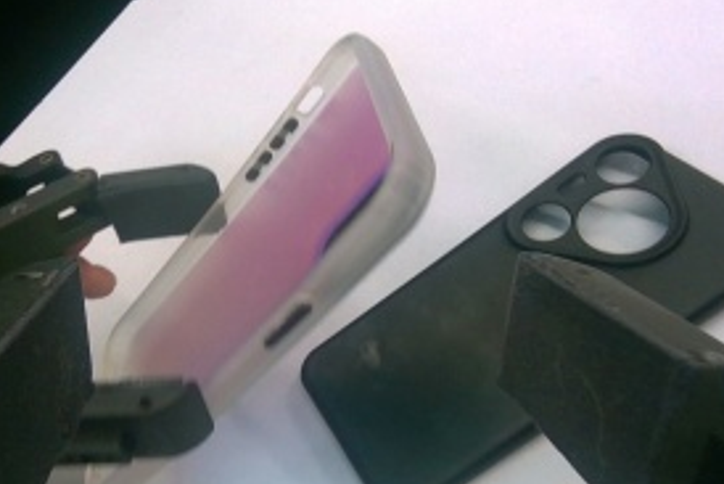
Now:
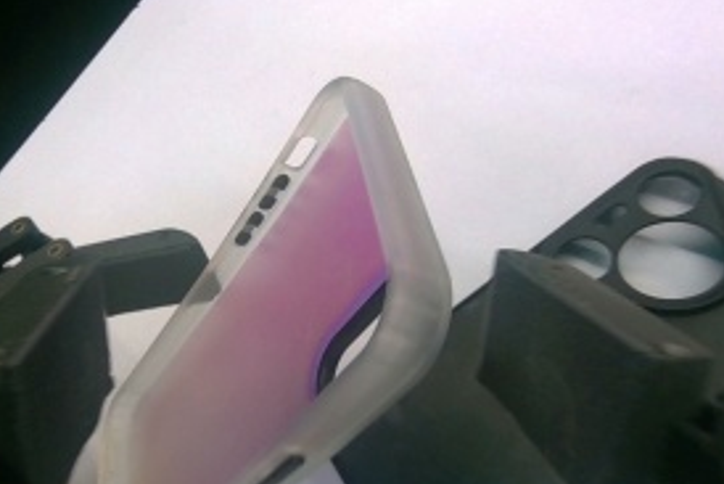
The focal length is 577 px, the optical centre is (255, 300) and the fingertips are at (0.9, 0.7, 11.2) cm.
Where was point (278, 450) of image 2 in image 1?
[290, 303]
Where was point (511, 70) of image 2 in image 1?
[486, 58]
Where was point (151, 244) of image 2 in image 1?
[172, 175]
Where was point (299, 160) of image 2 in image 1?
[308, 106]
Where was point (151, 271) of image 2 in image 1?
[168, 201]
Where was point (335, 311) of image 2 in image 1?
[340, 205]
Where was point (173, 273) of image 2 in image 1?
[187, 203]
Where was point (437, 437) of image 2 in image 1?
[412, 377]
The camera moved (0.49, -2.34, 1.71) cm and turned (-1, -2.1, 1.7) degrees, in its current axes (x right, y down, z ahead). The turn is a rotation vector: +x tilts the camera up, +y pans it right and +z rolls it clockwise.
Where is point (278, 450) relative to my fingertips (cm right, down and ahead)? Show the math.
In image 1: (290, 303)
Lens distortion: small
Corrected for the turn = (290, 303) rotated by (1, 2.1, -1.7) degrees = (311, 292)
Shift in y = 292 − 450 = -158 px
Pixels from centre = 292 − 300 = -8 px
Depth = (focal length × move down − pixels from centre × move ahead) ÷ shift = (577 × (-2.34) − (-8) × 1.71) ÷ (-158) = (-1350.18 − (-13.68)) ÷ (-158) = -1336.5 ÷ (-158) = 8.5 cm
Right of the camera = (x − centre x) × depth ÷ focal length = (278 − 255) × 8.5 ÷ 577 = 0.3 cm
Down from the camera = (y − centre y) × depth ÷ focal length = (450 − 300) × 8.5 ÷ 577 = 2.2 cm
From the fingertips = (right, down, depth) − fingertips = (0.3, 2.2, 8.5) − (0.9, 0.7, 11.2) = (-0.6, 1.5, -2.7) cm
Would the fingertips close on that exact spot? maybe
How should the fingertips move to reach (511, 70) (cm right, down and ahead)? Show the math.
In image 1: (486, 58)
Lens distortion: small
Corrected for the turn = (486, 58) rotated by (1, 2.1, -1.7) degrees = (505, 35)
Shift in y = 35 − 70 = -35 px
Pixels from centre = 35 − 300 = -265 px
Depth = (focal length × move down − pixels from centre × move ahead) ÷ shift = (577 × (-2.34) − (-265) × 1.71) ÷ (-35) = (-1350.18 − (-453.15)) ÷ (-35) = -897.03 ÷ (-35) = 25.6 cm
Right of the camera ≈ 11.5 cm
Down from the camera ≈ -10.3 cm
From the fingertips = (right, down, depth) − fingertips = (11.5, -10.3, 25.6) − (0.9, 0.7, 11.2) = (10.6, -11.0, 14.4) cm
Would the fingertips close on that exact spot? no
